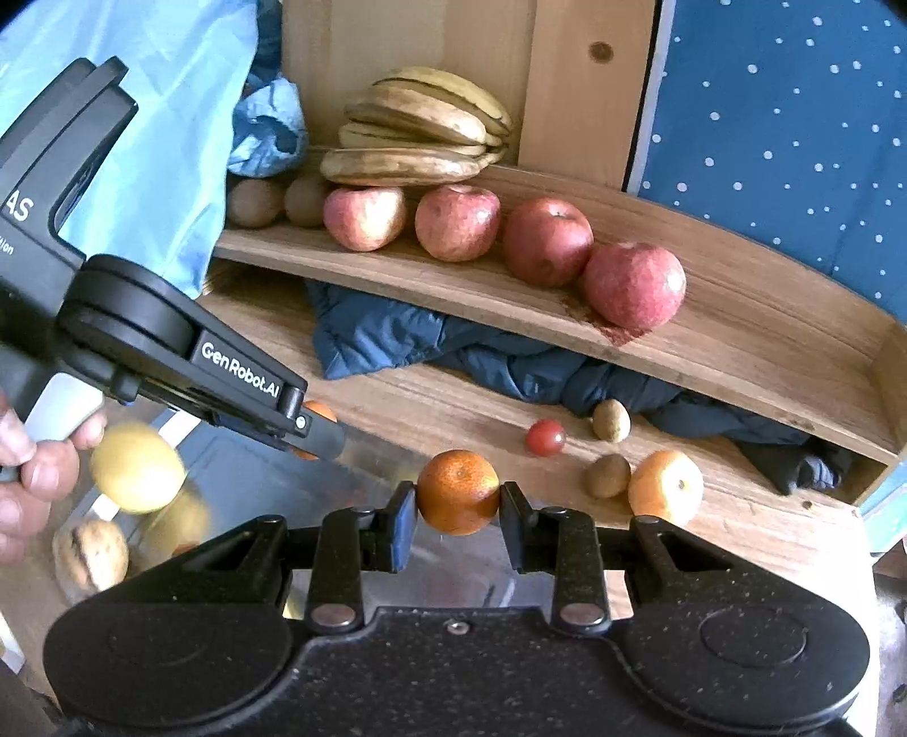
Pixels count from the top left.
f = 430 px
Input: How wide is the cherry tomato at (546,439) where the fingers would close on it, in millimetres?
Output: 24 mm
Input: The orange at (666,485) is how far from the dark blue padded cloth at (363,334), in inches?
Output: 9.0 in
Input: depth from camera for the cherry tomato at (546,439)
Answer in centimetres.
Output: 26.3 cm
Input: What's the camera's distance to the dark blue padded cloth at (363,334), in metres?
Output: 0.304 m
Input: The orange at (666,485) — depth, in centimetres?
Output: 21.5 cm
